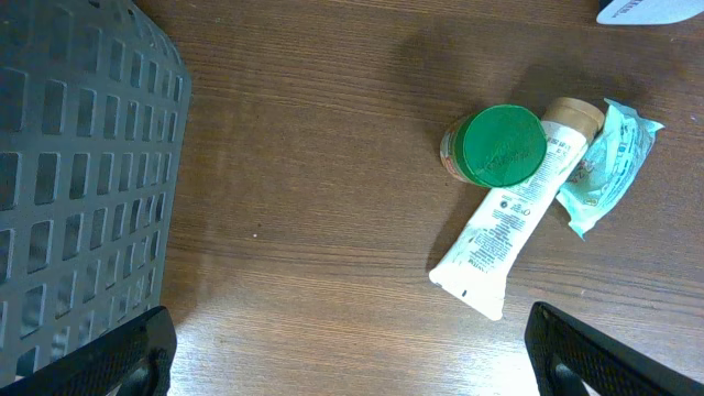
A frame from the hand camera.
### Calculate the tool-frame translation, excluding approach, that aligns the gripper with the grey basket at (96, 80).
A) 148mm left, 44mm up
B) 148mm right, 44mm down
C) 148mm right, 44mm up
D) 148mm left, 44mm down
A

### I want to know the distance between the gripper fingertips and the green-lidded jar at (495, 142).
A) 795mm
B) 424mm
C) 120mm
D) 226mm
D

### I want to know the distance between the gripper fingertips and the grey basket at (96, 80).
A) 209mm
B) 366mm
A

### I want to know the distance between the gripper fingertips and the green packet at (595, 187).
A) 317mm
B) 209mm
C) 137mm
A

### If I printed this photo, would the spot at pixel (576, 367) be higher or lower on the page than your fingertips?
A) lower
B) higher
A

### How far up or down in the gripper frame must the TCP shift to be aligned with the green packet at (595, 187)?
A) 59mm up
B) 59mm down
B

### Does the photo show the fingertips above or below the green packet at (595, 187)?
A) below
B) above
A

